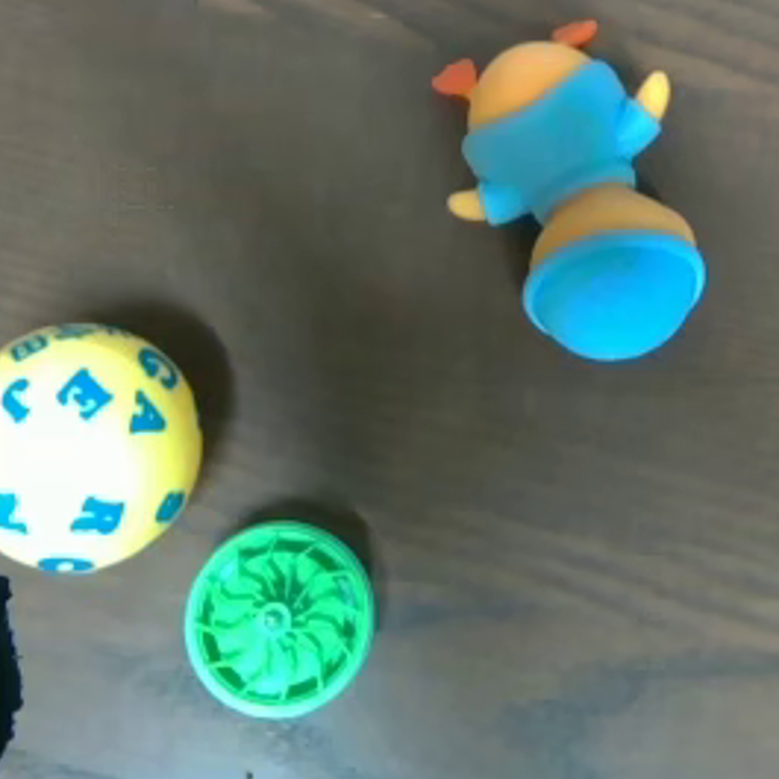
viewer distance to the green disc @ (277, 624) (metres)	0.258
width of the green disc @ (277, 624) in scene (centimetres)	5.0
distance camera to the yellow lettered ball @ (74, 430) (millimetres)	235
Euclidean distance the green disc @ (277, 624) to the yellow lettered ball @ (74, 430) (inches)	3.0
